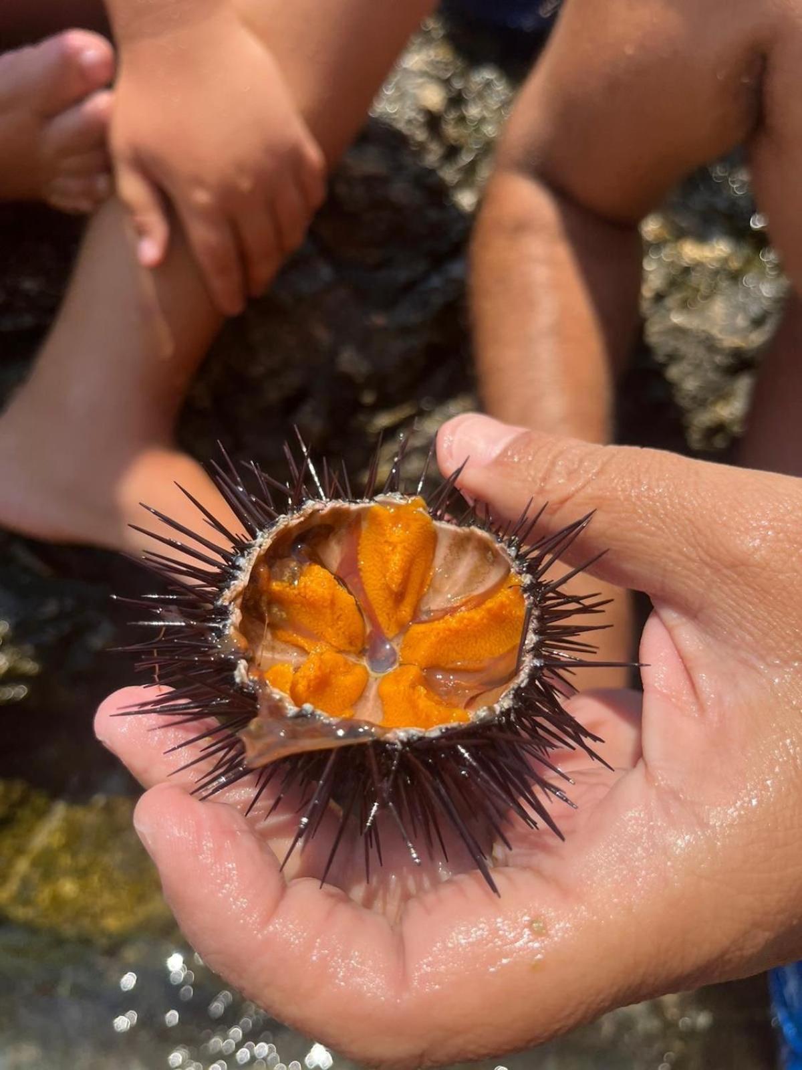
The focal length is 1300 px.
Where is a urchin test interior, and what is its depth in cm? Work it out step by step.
Pixel: (381, 615)
Edge pixels: (238, 598), (522, 630)
Size in the image = √((522 - 238)² + (630 - 598)²) = 286 px
Real size ≈ 4.7 cm
Depth = focal length · real size / size in the image = 1300 · 4.7 / 286 = 21.4 cm
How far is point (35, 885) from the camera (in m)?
0.269
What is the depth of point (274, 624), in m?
0.216
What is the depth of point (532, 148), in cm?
25.3
